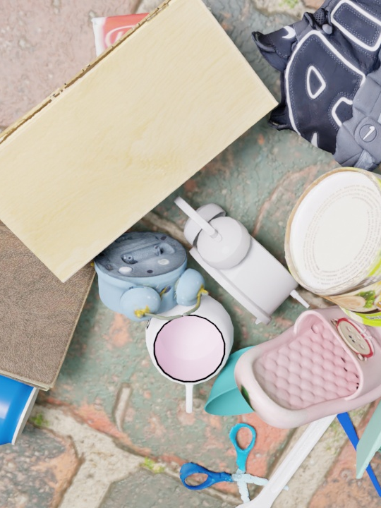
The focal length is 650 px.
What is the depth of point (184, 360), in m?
0.629
